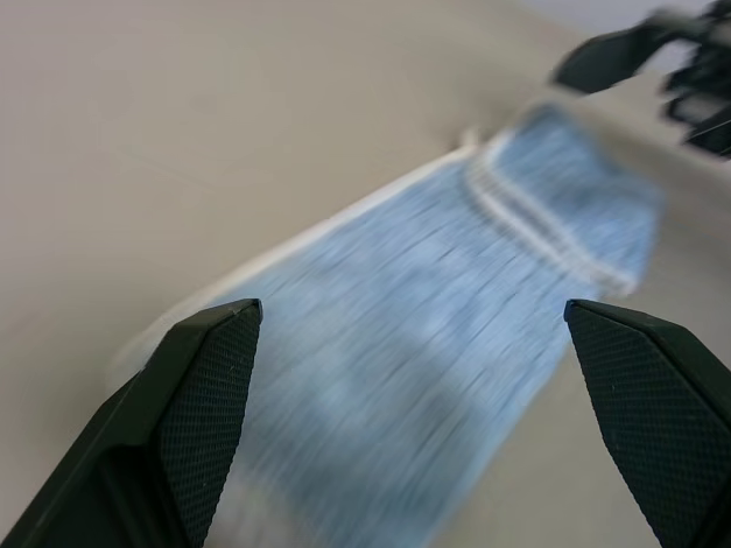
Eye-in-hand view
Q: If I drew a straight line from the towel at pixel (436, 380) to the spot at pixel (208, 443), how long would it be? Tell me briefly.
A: Straight line: 10.7 centimetres.
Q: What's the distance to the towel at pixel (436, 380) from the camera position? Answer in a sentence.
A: I'd say 16.6 centimetres.
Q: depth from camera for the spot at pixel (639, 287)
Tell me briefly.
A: Depth: 24.8 centimetres.
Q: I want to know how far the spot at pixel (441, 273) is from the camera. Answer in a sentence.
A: The spot at pixel (441, 273) sits about 20.3 centimetres away.
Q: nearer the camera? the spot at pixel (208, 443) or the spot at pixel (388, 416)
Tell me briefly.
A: The spot at pixel (208, 443), by the look of it.
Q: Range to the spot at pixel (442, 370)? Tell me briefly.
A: Roughly 17.0 centimetres from the viewpoint.
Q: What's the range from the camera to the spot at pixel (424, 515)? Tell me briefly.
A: Roughly 13.6 centimetres.
